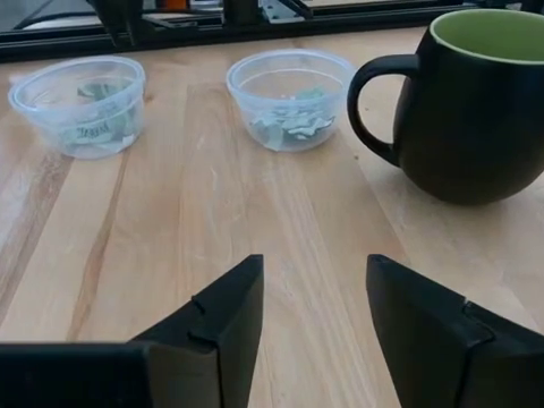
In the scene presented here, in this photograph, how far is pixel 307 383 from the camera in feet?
0.554

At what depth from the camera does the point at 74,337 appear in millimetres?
192

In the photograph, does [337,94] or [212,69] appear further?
[212,69]

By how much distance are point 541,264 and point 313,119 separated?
6.96 inches

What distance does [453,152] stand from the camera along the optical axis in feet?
0.695

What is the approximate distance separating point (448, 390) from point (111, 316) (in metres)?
0.183

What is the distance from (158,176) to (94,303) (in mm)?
115

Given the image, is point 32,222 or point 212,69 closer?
point 32,222

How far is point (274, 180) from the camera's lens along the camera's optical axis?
281 mm

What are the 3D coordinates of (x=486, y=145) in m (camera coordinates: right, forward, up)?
(0.119, 0.201, 0.032)

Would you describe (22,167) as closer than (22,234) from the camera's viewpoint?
No

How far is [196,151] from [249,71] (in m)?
0.086

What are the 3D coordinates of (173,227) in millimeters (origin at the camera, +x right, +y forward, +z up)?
(-66, 248, -16)

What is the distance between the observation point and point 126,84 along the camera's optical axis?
34.1cm

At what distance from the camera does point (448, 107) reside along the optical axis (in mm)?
201

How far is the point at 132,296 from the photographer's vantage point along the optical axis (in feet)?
0.685

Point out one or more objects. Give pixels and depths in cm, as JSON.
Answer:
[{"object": "dark green mug", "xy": [492, 102], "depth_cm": 18.7}]

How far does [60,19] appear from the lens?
58.6 centimetres
